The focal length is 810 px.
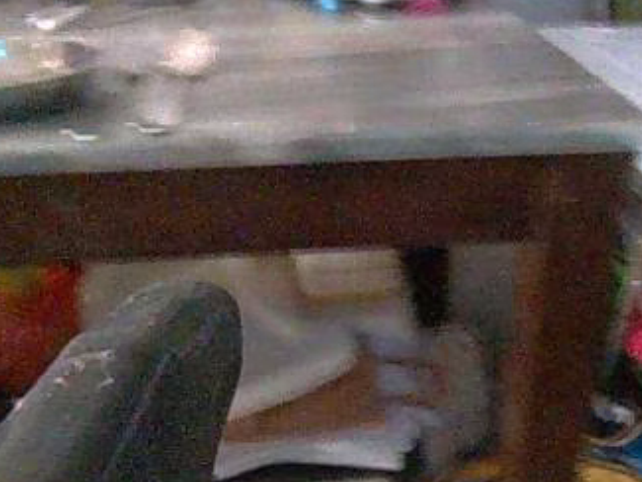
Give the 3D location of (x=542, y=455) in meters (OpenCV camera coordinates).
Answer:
(0.189, 0.183, 0.659)

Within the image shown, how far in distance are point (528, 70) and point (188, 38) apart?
30.7 centimetres

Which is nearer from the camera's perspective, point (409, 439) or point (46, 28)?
point (46, 28)

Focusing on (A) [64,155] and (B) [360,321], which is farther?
(B) [360,321]

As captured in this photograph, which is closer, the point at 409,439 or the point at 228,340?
the point at 228,340

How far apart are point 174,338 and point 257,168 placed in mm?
424

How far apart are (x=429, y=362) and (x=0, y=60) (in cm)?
63.9

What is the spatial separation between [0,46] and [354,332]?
58.3cm

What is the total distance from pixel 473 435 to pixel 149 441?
3.275 ft

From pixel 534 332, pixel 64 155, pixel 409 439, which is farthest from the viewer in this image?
pixel 409 439

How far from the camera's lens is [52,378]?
0.076 meters

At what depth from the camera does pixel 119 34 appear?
759 millimetres

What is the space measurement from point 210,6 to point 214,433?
824mm

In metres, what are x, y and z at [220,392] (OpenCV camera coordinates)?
(-0.012, 0.018, 0.096)

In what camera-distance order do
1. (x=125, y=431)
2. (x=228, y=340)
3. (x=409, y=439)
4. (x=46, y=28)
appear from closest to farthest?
(x=125, y=431) < (x=228, y=340) < (x=46, y=28) < (x=409, y=439)

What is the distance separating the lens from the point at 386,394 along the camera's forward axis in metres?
0.990

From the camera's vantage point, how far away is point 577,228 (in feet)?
1.793

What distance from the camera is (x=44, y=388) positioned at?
0.075m

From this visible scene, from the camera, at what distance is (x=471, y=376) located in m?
1.035

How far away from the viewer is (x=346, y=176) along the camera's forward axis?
0.511 m

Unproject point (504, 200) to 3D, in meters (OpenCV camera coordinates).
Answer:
(0.125, -0.027, 0.532)

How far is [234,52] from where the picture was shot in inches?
27.23

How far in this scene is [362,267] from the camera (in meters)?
1.136
